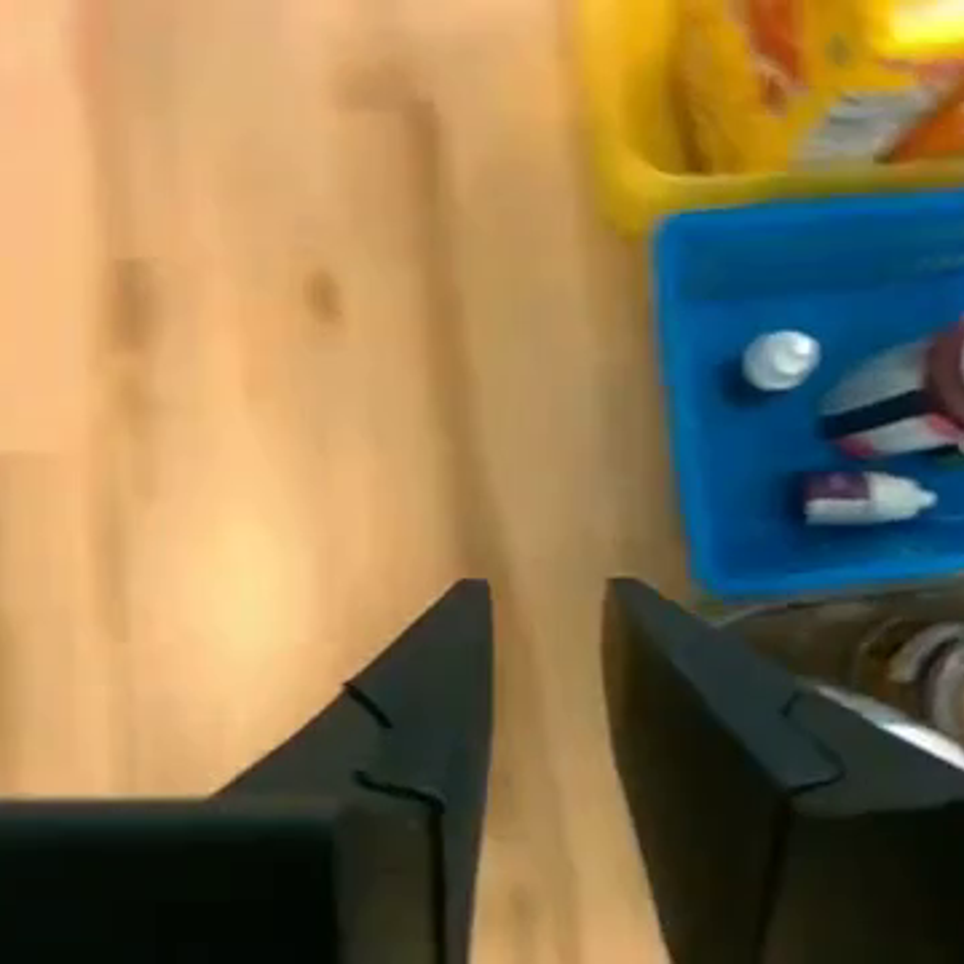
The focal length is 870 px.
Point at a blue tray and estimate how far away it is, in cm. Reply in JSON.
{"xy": [852, 269], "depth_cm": 29.7}
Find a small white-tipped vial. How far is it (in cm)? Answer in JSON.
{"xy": [783, 357], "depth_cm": 26.8}
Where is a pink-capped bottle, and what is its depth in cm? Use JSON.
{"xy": [959, 386], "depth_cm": 23.1}
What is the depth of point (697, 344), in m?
0.310
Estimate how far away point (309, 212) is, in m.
0.309
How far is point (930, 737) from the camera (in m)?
0.196
